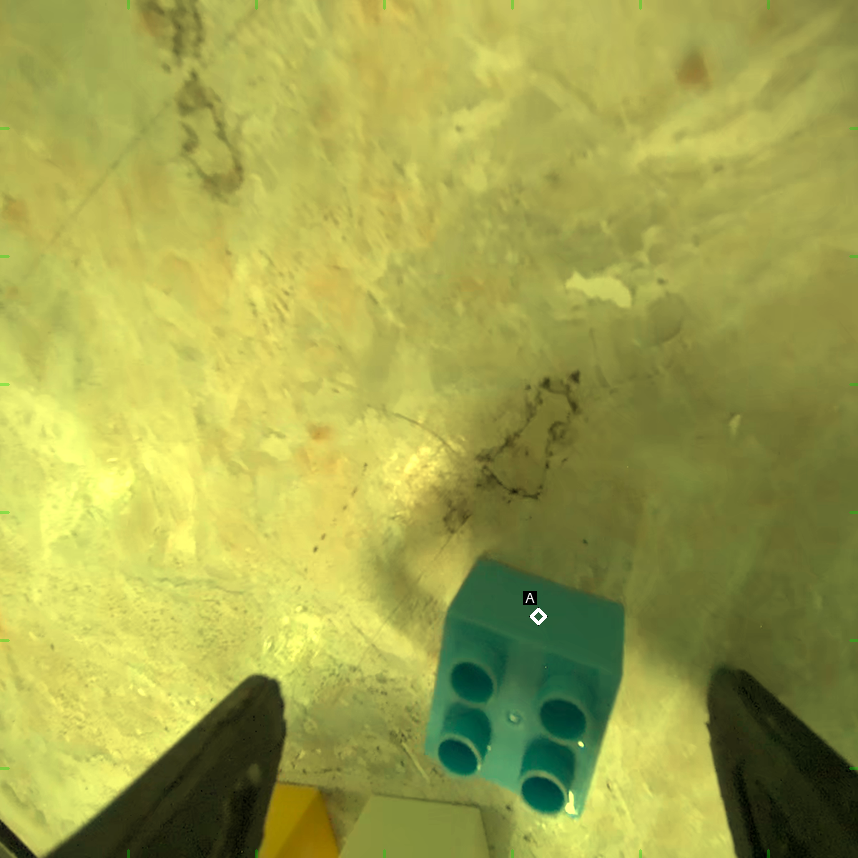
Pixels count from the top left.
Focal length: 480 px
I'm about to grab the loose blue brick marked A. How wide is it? 3.1 cm.
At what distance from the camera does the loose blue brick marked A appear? 9.0 cm.
